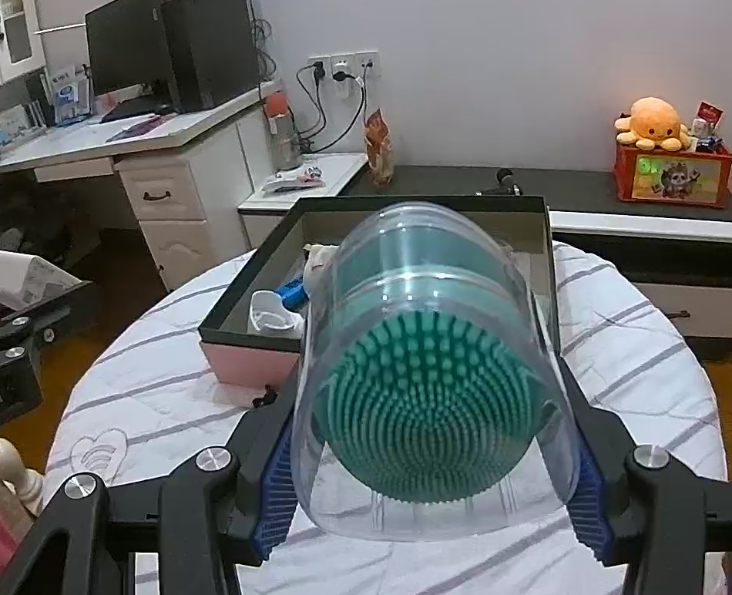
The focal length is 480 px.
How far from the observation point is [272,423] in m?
0.094

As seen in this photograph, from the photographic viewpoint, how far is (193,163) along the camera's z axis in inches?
46.36

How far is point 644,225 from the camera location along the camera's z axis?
1012 mm

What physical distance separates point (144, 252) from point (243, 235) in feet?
3.612

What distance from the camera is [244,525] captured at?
0.072 meters

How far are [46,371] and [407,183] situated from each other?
1.574 m

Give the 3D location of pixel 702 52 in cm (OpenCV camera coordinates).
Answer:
(93.3, -67.9, 95.4)

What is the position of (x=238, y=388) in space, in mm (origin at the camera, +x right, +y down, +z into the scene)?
(-108, 78, 387)

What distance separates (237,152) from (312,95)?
0.336 m

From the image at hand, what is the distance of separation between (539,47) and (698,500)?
137.8 cm

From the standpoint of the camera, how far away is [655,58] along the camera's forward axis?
1.028m

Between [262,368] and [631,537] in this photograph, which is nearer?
[631,537]

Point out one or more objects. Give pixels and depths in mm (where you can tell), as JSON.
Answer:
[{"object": "box", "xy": [236, 346], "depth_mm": 360}, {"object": "clear plastic case", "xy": [430, 378]}]

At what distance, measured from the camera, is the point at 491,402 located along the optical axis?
0.260ft

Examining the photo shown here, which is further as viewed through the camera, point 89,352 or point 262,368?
point 89,352

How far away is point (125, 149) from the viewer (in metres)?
1.189

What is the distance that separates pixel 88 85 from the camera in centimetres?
175.9
